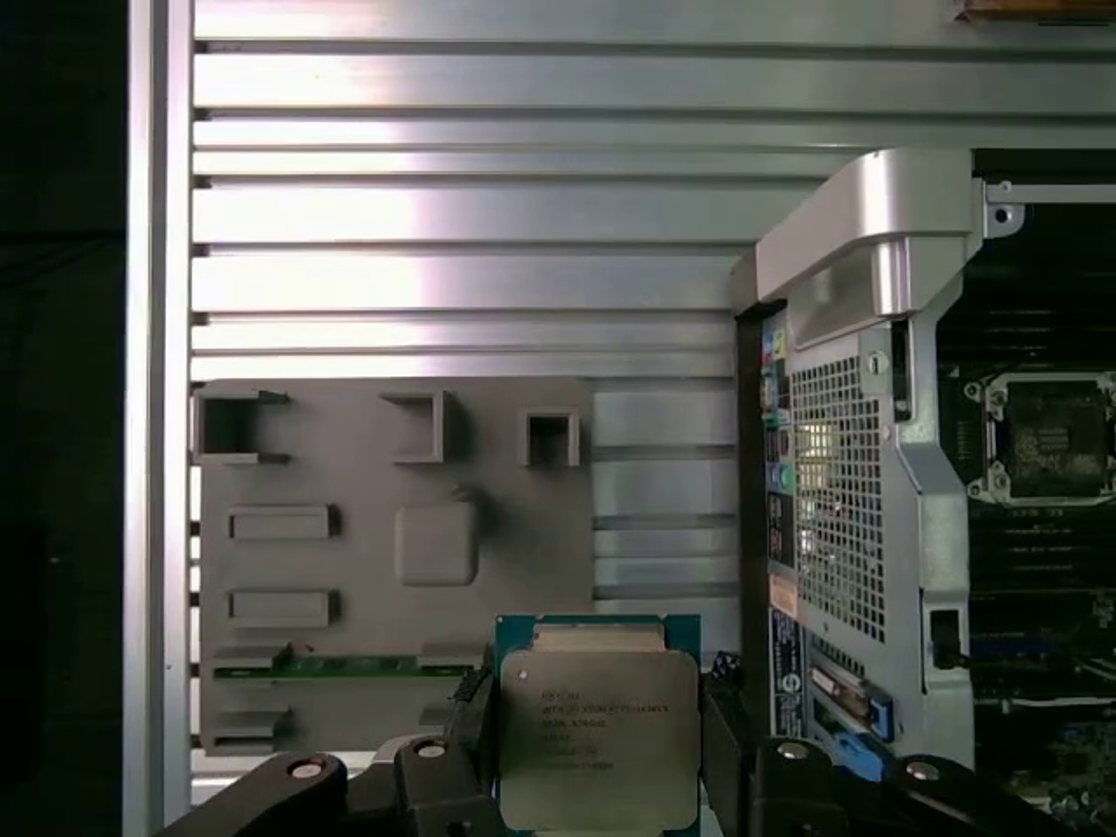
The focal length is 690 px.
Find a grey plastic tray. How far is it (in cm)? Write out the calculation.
Position in the image: (351, 473)
Opposite edges: (201, 568), (594, 563)
Size in pixels = sqrt((594 - 201)**2 + (568 - 563)**2) = 393 px
True size ~ 21.9 cm
Distance from the camera = focal length * true size / size in pixels = 690 * 21.9 / 393 = 38.5 cm
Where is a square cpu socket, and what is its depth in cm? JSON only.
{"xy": [1050, 438], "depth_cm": 38.5}
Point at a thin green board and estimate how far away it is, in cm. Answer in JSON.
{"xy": [351, 660], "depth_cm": 37.8}
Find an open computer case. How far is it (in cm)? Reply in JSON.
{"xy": [855, 349], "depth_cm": 27.4}
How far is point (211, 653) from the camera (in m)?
0.381
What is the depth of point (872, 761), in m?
0.257
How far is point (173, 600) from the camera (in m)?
0.389
